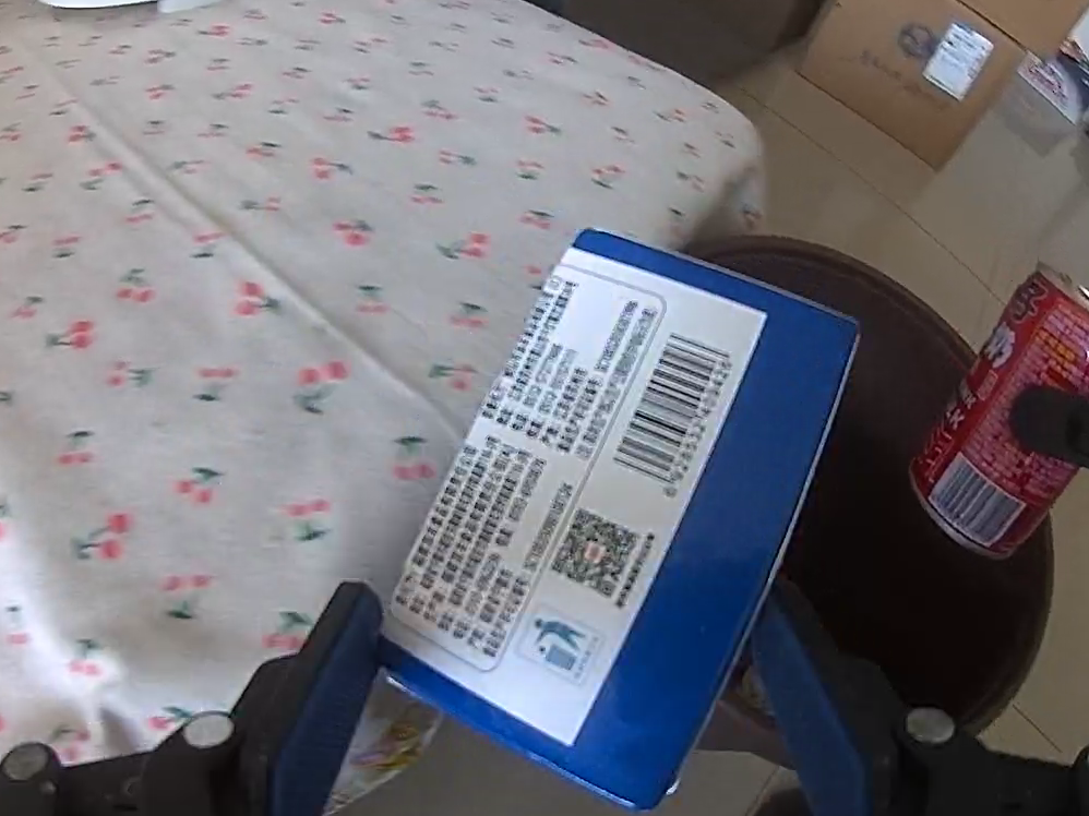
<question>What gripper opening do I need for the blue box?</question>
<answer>approximately 0.054 m</answer>
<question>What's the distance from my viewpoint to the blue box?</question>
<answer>approximately 0.101 m</answer>
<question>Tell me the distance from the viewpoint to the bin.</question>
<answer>approximately 0.370 m</answer>
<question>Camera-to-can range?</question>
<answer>approximately 0.169 m</answer>
